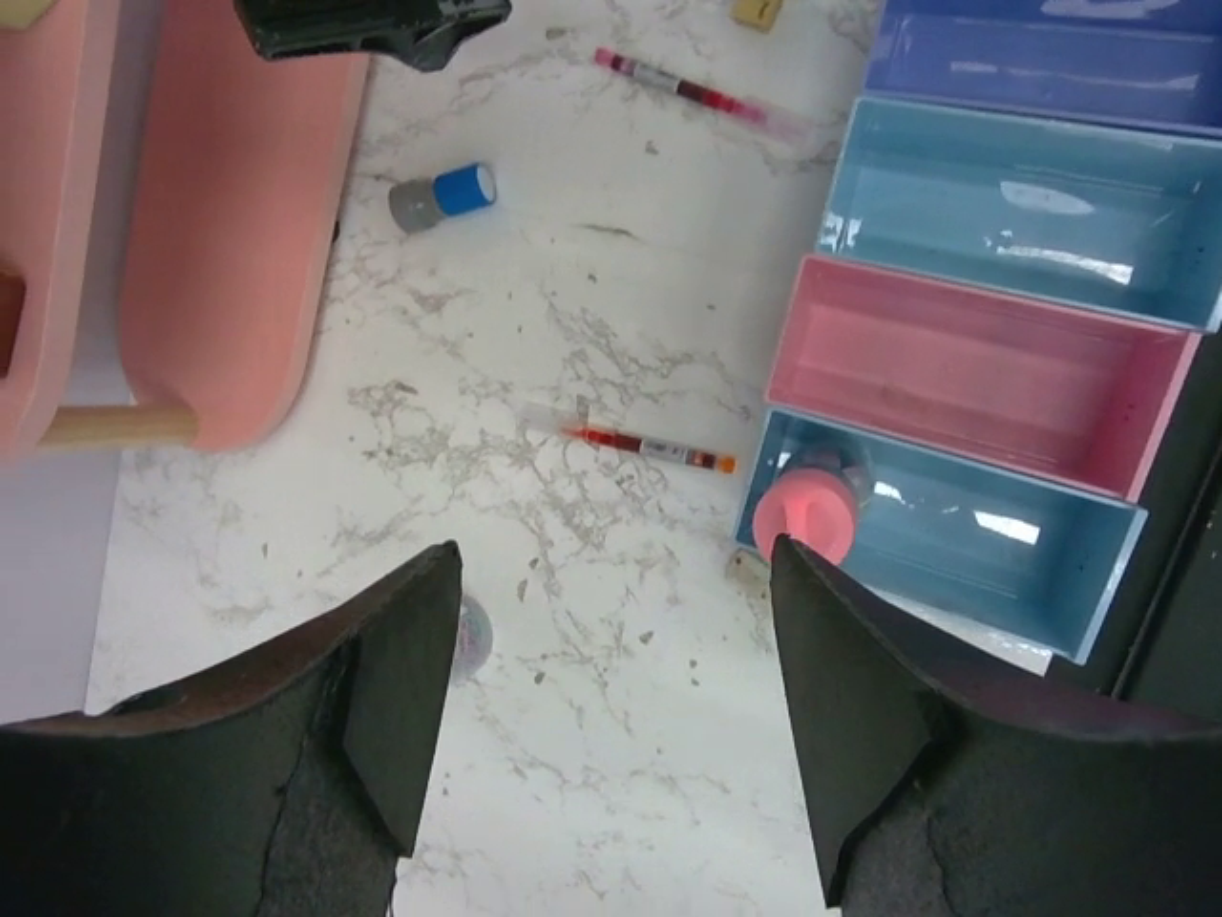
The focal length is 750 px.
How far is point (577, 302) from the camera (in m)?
0.477
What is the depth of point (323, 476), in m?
0.561
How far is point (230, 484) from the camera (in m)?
0.594
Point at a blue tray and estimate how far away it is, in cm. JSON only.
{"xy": [1012, 553], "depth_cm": 39.8}
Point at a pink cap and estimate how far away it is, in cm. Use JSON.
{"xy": [808, 507], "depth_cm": 30.5}
